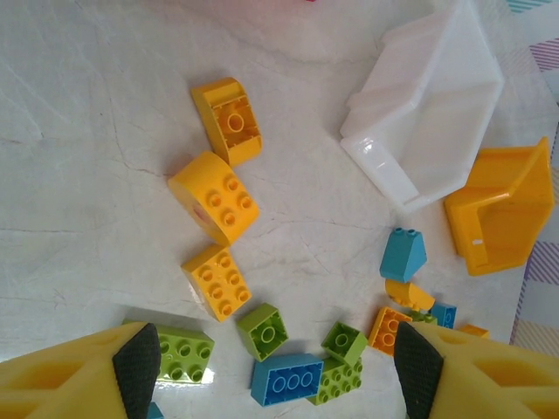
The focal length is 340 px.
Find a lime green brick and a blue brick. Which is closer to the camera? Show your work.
Lime green brick: at (179, 350), depth ≈ 23.3 cm
Blue brick: at (287, 380), depth ≈ 29.4 cm
Compare the depths: 23.3 < 29.4
Closer to the camera: lime green brick
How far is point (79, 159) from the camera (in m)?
0.206
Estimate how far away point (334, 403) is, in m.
0.367
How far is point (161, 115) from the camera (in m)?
0.233
